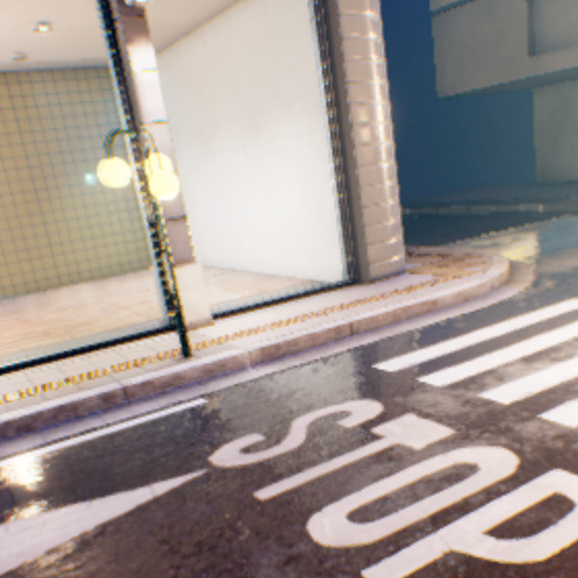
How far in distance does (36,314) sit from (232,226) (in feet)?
13.5

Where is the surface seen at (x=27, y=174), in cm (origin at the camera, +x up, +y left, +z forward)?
(227, 542, 1480)

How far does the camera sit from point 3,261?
48.0 feet

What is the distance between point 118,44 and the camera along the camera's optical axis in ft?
27.5

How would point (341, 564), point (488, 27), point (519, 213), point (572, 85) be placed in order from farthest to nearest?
1. point (572, 85)
2. point (488, 27)
3. point (519, 213)
4. point (341, 564)

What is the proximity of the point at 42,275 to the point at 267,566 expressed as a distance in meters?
12.8

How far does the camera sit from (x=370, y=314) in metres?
8.10

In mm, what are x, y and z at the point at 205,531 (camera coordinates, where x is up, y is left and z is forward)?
(-1508, 513, 3950)

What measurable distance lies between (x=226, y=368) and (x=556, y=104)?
20.7 m

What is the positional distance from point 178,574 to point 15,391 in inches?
169

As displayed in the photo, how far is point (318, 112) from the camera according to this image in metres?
10.2

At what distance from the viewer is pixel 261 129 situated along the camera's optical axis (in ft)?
38.8

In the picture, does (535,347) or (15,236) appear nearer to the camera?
(535,347)

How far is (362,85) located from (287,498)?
6967mm

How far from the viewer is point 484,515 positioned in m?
3.60

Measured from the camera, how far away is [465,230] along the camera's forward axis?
16.5 m

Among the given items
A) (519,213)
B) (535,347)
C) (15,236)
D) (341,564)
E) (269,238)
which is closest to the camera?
(341,564)

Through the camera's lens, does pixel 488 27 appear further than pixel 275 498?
Yes

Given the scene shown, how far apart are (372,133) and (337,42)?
1262mm

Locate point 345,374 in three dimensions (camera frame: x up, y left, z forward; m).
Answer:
(-0.89, -0.59, 6.60)

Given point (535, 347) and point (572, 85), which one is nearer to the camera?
point (535, 347)

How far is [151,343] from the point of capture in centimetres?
838

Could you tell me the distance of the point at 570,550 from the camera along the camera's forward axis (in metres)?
3.14
